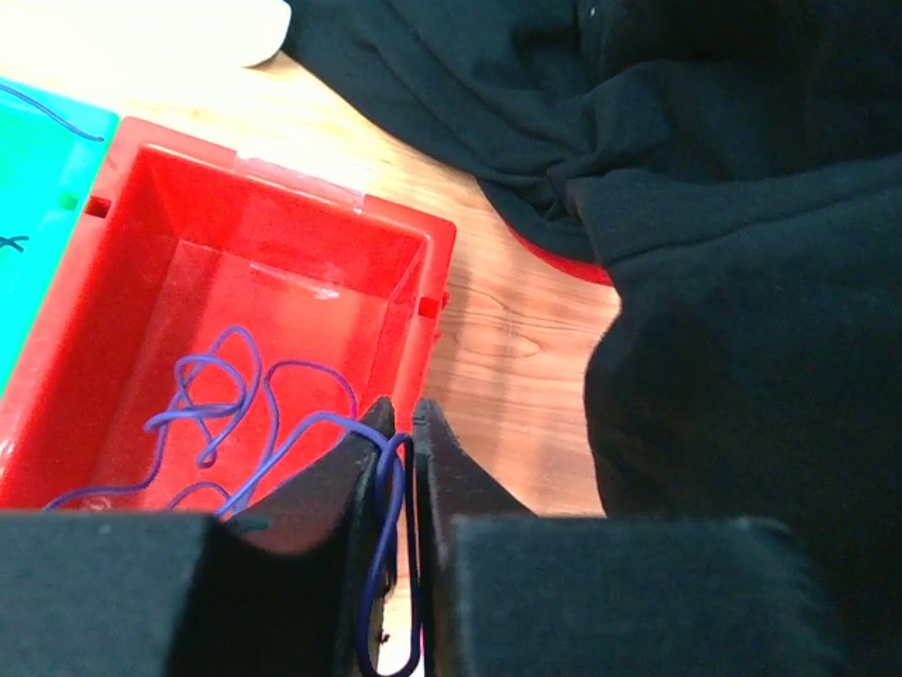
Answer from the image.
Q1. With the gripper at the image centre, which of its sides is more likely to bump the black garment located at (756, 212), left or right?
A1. Right.

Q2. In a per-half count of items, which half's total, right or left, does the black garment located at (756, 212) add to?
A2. Right.

